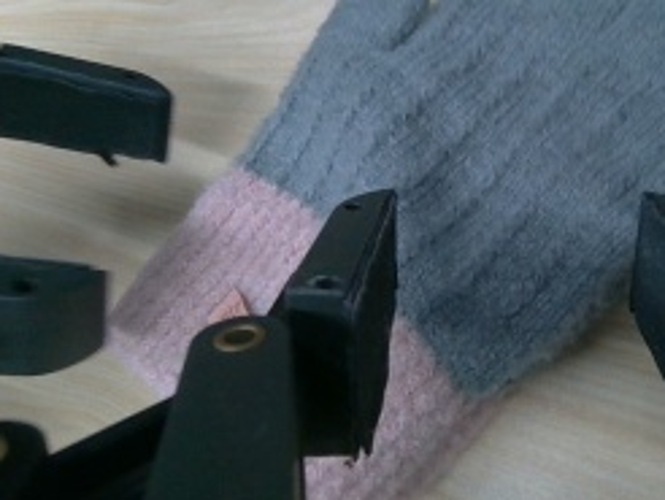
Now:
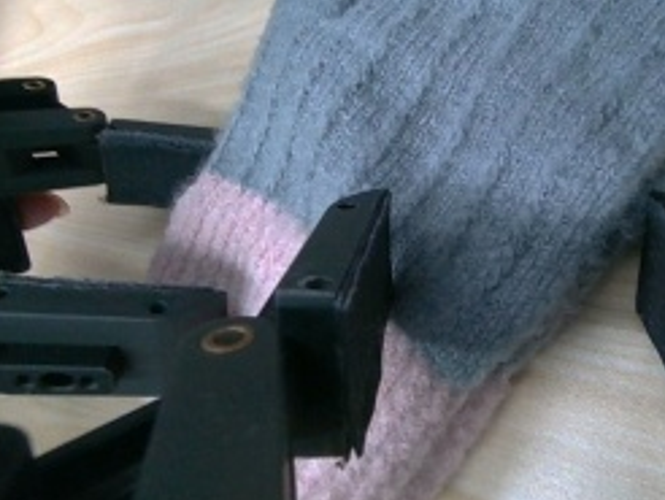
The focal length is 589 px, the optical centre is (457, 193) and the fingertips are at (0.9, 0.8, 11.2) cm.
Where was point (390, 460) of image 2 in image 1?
[401, 455]
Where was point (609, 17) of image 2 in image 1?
[634, 107]
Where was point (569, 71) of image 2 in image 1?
[596, 145]
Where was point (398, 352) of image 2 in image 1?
[424, 362]
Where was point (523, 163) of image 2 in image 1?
[548, 213]
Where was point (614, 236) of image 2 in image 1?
[615, 286]
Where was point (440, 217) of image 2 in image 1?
[464, 244]
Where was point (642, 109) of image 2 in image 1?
[655, 187]
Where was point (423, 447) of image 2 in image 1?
[430, 445]
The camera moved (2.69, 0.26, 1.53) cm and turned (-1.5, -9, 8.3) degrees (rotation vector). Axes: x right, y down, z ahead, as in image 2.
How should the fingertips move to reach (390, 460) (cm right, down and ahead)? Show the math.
Match in image 1: (401, 455)
Lens distortion: small
With the camera's turn undone = (401, 455) rotated by (1.5, 9, -8.3) degrees = (531, 436)
Disparity in x = 531 − 390 = 141 px
Pixels from centre = 531 − 457 = 74 px
Depth = (focal length × move right − pixels from centre × move ahead) ÷ disparity = (589 × 2.69 − 74 × 1.53) ÷ 141 = (1584.41 − 113.22) ÷ 141 = 1471.19 ÷ 141 = 10.4 cm
Right of the camera = (x − centre x) × depth ÷ focal length = (390 − 457) × 10.4 ÷ 589 = -1.2 cm
Down from the camera = (y − centre y) × depth ÷ focal length = (460 − 193) × 10.4 ÷ 589 = 4.7 cm
Offset = (right, down, depth) − fingertips = (-1.2, 4.7, 10.4) − (0.9, 0.8, 11.2) = (-2.1, 3.9, -0.8) cm
Between the fingers? no
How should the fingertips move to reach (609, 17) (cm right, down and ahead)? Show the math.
Match in image 1: (634, 107)
Lens distortion: small
With the camera's turn undone = (634, 107) rotated by (1.5, 9, -8.3) degrees = (725, 52)
Disparity in x = 725 − 609 = 116 px
Pixels from centre = 725 − 457 = 268 px
Depth = (focal length × move right − pixels from centre × move ahead) ÷ disparity = (589 × 2.69 − 268 × 1.53) ÷ 116 = (1584.41 − 410.04) ÷ 116 = 1174.37 ÷ 116 = 10.1 cm
Right of the camera = (x − centre x) × depth ÷ focal length = (609 − 457) × 10.1 ÷ 589 = 2.6 cm
Down from the camera = (y − centre y) × depth ÷ focal length = (17 − 193) × 10.1 ÷ 589 = -3.0 cm
Offset = (right, down, depth) − fingertips = (2.6, -3.0, 10.1) − (0.9, 0.8, 11.2) = (1.7, -3.8, -1.1) cm
Between the fingers? no
